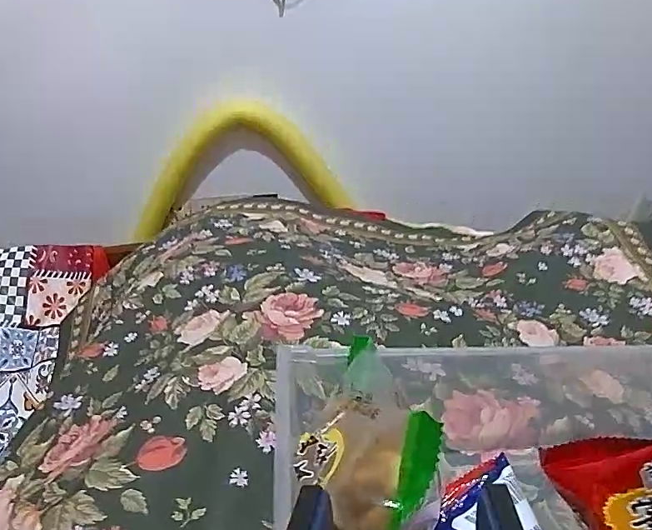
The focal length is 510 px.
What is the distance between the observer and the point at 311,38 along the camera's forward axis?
45.85 inches

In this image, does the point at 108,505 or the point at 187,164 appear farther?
the point at 187,164

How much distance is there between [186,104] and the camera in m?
1.214

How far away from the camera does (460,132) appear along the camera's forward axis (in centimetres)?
130.9

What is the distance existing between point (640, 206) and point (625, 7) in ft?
2.189

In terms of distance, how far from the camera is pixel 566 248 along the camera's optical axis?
0.496 metres

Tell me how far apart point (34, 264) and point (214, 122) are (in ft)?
2.131

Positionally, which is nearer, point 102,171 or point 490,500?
point 490,500

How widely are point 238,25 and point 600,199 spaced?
115.6 centimetres

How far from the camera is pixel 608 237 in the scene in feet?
1.648

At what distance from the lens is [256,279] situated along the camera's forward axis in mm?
404

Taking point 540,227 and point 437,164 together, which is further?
point 437,164

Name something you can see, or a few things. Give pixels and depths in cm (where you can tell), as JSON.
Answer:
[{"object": "bedspread", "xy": [239, 330], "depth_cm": 34.5}, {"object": "clear plastic bin", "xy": [490, 364]}, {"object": "yellow foam arch", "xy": [239, 122], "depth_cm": 124.2}]

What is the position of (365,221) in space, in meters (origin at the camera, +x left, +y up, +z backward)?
(-0.048, 0.055, -0.642)

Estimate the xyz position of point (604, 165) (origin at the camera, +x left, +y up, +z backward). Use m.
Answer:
(-0.816, 0.336, -1.371)

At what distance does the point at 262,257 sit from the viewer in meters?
0.445

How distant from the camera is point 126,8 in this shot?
1073 mm

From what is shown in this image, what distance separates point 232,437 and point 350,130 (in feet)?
3.689
